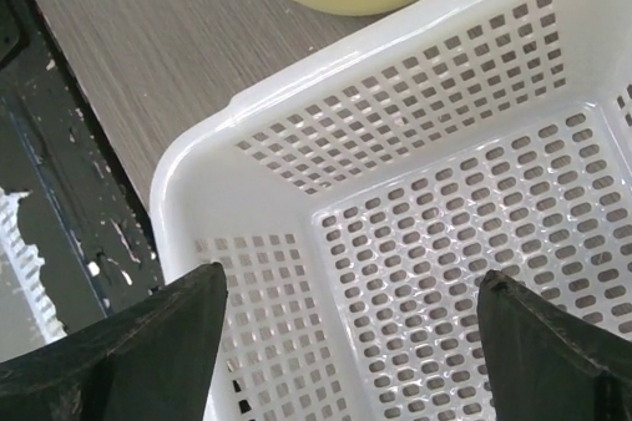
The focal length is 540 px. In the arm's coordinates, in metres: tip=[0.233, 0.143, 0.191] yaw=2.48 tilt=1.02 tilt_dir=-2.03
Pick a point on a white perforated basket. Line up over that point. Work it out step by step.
White perforated basket: at (547, 132)
Where the gripper would land: (451, 281)
Gap right in the picture ~ 0.058 m
Gap up in the picture ~ 0.085 m
Picture right, in the arm's axes = (cos(yaw), sin(yaw)) = (cos(2.48), sin(2.48)) = (-0.789, 0.614)
Picture up, in the arm's axes = (-sin(yaw), cos(yaw)) = (-0.614, -0.789)
Move = gap right * picture right + gap up * picture up = 0.058 * (-0.789, 0.614) + 0.085 * (-0.614, -0.789) = (-0.098, -0.031) m
New position = tip + move = (0.233, 0.143) + (-0.098, -0.031) = (0.135, 0.112) m
Distance to move = sqrt((-0.098)**2 + (-0.031)**2) = 0.103 m
Lined up before moving (within 0.02 m)? 0.103 >= 0.02, so no
